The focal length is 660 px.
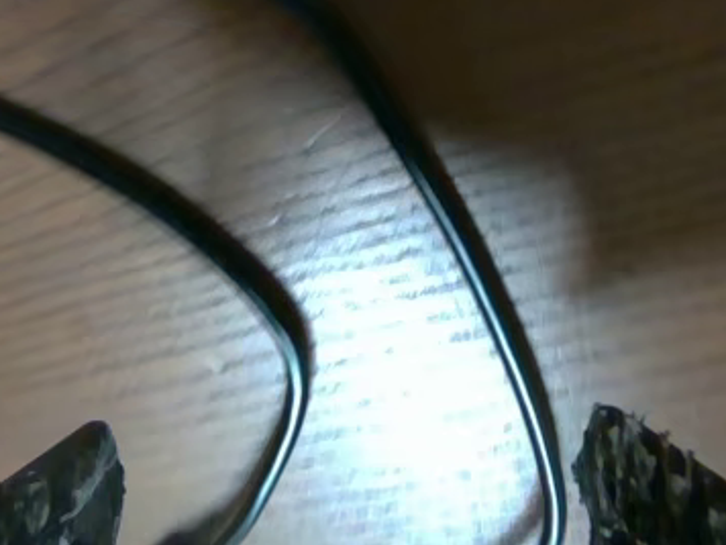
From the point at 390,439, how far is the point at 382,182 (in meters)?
0.05

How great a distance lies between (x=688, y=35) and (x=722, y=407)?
67 millimetres

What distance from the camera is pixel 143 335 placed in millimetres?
130

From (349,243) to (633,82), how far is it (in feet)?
0.17

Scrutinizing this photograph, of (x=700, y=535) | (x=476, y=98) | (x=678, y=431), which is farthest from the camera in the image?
(x=678, y=431)

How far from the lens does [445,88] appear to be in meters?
0.10

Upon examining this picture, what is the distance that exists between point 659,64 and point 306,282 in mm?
67

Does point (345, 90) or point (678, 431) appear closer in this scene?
point (345, 90)

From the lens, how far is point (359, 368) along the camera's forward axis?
0.419 feet

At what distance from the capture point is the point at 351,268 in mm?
118

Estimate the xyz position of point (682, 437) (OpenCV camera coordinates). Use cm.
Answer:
(5.9, 3.1, 12.7)

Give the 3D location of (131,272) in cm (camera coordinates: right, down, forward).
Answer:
(-4.4, 0.0, 12.3)

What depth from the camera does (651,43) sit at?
3.83 inches

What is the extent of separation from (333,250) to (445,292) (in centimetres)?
2.1

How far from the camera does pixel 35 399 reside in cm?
14.0

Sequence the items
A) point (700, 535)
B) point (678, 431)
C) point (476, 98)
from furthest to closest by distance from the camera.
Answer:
1. point (678, 431)
2. point (476, 98)
3. point (700, 535)

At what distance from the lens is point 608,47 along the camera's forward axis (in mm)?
98

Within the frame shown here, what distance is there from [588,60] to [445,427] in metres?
0.07

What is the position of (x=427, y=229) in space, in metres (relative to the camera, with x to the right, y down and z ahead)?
(0.011, -0.007, 0.114)

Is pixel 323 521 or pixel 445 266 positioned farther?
pixel 323 521

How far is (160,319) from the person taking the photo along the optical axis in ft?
0.42

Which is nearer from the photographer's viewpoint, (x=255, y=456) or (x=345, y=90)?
(x=345, y=90)

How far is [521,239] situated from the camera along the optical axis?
0.11m
